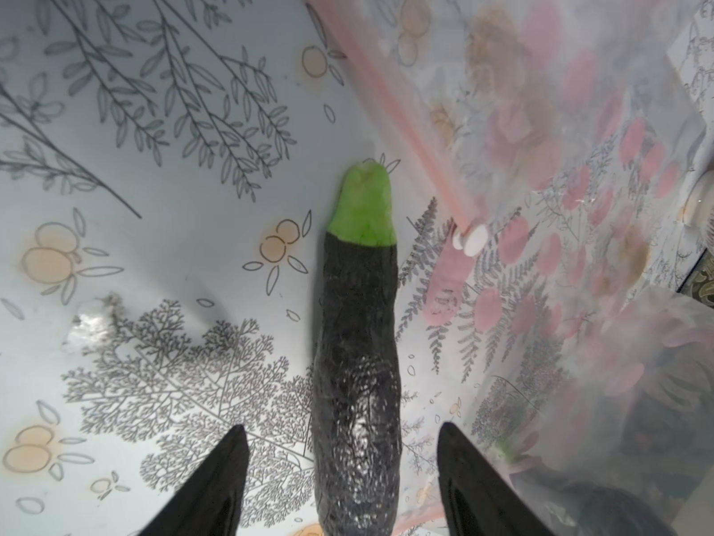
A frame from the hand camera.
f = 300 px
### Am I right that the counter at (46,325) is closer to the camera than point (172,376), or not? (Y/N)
Y

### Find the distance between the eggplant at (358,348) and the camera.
roughly 106 mm

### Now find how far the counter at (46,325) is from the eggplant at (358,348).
roughly 92 mm

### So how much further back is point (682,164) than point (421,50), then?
roughly 148 mm

